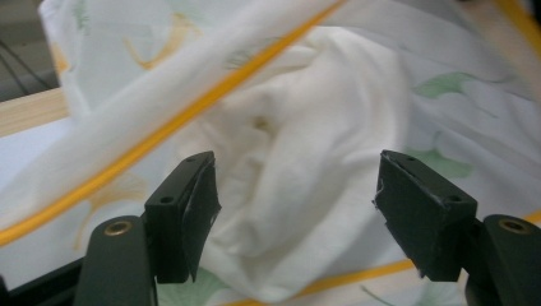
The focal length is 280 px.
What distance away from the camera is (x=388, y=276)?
0.526 ft

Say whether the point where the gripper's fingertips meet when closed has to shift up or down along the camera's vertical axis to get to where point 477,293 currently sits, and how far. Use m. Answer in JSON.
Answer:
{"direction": "down", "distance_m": 0.026}

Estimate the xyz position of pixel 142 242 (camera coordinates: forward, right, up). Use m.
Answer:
(0.061, -0.028, -0.020)

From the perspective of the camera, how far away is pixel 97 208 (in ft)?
0.612

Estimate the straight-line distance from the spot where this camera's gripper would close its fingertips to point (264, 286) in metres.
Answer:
0.078

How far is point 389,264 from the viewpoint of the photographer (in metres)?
0.165

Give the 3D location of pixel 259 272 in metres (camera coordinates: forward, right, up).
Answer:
(0.155, -0.006, -0.067)

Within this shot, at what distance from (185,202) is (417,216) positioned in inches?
2.54

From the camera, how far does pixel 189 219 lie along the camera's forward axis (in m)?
0.076

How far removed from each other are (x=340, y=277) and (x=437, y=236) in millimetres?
102

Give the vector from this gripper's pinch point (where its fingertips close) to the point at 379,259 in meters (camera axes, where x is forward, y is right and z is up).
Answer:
(0.054, 0.057, -0.057)

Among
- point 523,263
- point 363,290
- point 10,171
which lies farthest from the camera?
point 10,171

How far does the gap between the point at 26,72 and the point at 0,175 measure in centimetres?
116.5

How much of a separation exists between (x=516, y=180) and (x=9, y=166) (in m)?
0.392

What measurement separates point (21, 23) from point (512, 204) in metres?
1.433

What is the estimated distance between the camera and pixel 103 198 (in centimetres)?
19.1

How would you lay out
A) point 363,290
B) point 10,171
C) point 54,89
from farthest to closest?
point 54,89 > point 10,171 > point 363,290

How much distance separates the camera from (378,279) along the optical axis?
159 mm

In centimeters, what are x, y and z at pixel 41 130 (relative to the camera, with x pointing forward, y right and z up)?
(24.0, -20.1, 2.0)

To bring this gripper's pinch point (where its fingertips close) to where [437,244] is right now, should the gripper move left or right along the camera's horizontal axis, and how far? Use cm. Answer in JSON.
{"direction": "right", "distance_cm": 3.3}

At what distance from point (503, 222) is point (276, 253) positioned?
0.377ft

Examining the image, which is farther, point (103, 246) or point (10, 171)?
point (10, 171)

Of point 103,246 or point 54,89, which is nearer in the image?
point 103,246

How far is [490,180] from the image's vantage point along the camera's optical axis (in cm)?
21.5

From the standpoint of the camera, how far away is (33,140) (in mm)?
231

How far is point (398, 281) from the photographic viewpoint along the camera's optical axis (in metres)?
0.159

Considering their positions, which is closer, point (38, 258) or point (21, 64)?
point (38, 258)
